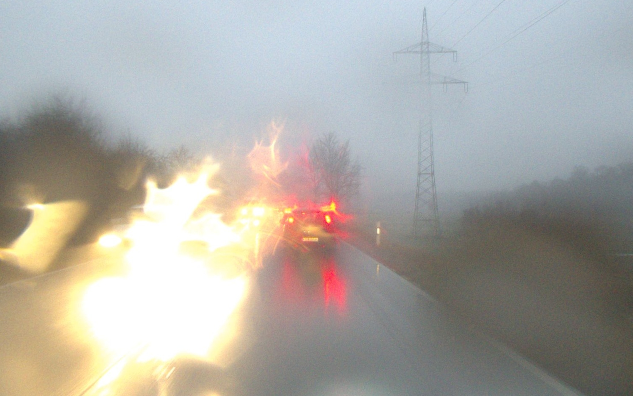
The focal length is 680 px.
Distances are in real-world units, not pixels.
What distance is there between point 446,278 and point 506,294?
7.82 feet

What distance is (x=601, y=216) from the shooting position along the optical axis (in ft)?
46.6

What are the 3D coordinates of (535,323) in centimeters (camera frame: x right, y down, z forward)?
(299, 163, 930)

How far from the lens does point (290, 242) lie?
2044 cm

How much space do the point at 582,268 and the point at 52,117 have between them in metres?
24.7

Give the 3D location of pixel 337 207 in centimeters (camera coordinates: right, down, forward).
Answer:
(63, 28, 2062)

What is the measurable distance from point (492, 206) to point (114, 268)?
11.3 metres

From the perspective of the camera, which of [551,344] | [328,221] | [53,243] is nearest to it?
[551,344]

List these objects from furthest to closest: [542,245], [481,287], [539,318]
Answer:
[542,245]
[481,287]
[539,318]

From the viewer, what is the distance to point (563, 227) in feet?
52.1

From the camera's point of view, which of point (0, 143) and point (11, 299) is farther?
point (0, 143)

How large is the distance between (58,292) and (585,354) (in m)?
8.78

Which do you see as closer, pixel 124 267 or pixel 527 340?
pixel 527 340

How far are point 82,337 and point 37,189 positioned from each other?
20.8m

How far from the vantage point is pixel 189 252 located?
663 inches

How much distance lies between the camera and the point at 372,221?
24895mm

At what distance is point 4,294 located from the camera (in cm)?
1218

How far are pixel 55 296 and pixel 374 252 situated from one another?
14939mm

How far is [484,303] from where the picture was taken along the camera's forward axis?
1078cm

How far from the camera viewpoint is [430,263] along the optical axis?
16762mm

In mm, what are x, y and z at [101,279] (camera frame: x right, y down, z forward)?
(-5114, 1844, 16236)

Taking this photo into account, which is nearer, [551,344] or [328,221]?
[551,344]

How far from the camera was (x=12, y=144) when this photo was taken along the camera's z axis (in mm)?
25569
